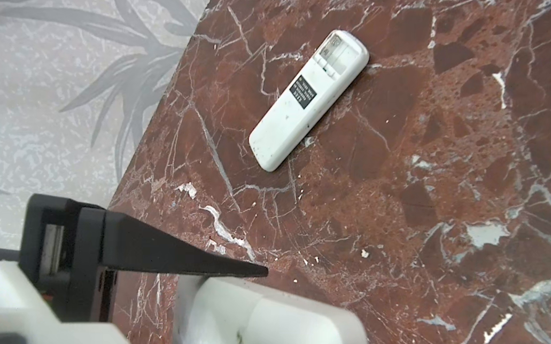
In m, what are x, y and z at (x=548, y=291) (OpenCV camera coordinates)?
(0.141, 0.059, 0.184)

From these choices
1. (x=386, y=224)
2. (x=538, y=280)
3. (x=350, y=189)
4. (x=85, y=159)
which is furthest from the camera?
(x=85, y=159)

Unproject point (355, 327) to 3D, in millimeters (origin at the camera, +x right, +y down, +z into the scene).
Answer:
(19, 36, 84)

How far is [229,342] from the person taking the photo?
12.0 cm

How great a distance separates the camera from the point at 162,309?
1.323 ft

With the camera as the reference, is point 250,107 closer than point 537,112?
No

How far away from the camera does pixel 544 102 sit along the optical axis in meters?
0.225

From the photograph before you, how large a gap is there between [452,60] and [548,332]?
0.596ft

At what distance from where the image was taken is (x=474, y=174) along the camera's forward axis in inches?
9.22

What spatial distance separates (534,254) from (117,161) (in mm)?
675

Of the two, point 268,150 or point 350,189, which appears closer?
point 350,189

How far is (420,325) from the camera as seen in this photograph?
21.6cm

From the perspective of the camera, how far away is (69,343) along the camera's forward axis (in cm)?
7.5

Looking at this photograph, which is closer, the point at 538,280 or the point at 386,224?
the point at 538,280

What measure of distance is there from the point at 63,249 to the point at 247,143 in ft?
0.943

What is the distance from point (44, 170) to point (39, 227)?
0.596m

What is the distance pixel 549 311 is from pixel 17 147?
0.718 m

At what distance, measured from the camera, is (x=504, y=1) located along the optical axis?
272mm

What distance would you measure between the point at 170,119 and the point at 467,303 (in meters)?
0.487

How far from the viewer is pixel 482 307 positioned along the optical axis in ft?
0.654

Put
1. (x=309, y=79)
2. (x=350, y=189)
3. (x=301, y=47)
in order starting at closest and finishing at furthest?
1. (x=350, y=189)
2. (x=309, y=79)
3. (x=301, y=47)

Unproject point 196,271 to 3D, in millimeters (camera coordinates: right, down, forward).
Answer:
(-35, 41, 152)

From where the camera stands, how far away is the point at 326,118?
1.132 feet
